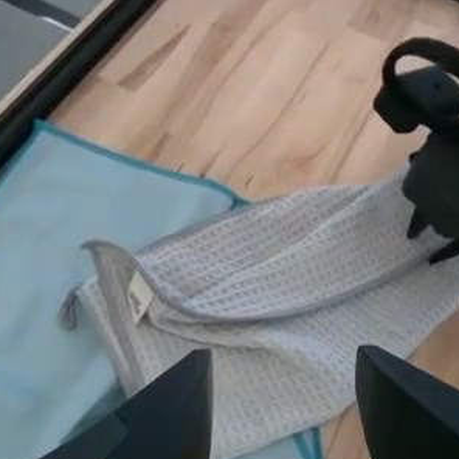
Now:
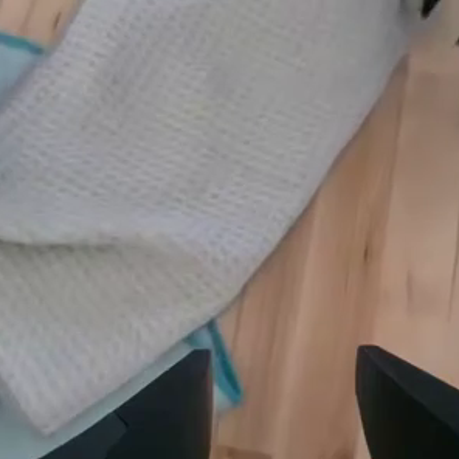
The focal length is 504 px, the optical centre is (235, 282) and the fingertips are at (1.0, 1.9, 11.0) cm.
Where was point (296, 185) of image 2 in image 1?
[403, 338]
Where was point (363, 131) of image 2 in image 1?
out of view
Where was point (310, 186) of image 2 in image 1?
[413, 342]
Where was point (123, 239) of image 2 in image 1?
[267, 345]
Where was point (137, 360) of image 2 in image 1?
[257, 439]
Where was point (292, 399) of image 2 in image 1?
out of view
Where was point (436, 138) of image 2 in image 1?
out of view
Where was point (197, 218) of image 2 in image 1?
[325, 343]
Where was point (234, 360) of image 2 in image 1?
out of view
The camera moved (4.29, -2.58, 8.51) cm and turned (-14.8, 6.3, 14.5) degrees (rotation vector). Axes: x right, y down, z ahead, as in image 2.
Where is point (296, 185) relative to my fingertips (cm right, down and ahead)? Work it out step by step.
Same point in image 1: (403, 338)
Lens distortion: small
With the camera's turn undone = (403, 338) rotated by (14.8, -6.3, -14.5) degrees = (338, 172)
Parallax in x = 338 - 296 = 42 px
Pixels from centre = 338 - 235 = 103 px
Depth = (focal length * move right - pixels from centre * move ahead) / parallax = (504 * 4.29 - 103 * 8.51) / 42 = (2162.16 - 876.53) / 42 = 1285.63 / 42 = 30.6 cm
Right of the camera = (x - centre x) * depth / focal length = (296 - 235) * 30.6 / 504 = 3.7 cm
Down from the camera = (y - centre y) * depth / focal length = (185 - 282) * 30.6 / 504 = -5.9 cm
From the fingertips = (right, down, depth) - fingertips = (3.7, -5.9, 30.6) - (1.0, 1.9, 11.0) = (2.7, -7.8, 19.6) cm
Is that point where the fingertips would close? no
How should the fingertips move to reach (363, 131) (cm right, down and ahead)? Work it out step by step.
Same point in image 1: out of view, so can't triangulate
Estimated depth ≈ 30.9 cm
Right of the camera = (x - centre x) * depth / focal length = (363 - 235) * 30.9 / 504 = 7.8 cm
Down from the camera = (y - centre y) * depth / focal length = (131 - 282) * 30.9 / 504 = -9.3 cm
From the fingertips = (right, down, depth) - fingertips = (7.8, -9.3, 30.9) - (1.0, 1.9, 11.0) = (6.8, -11.2, 19.9) cm
Is that point where the fingertips would close? no
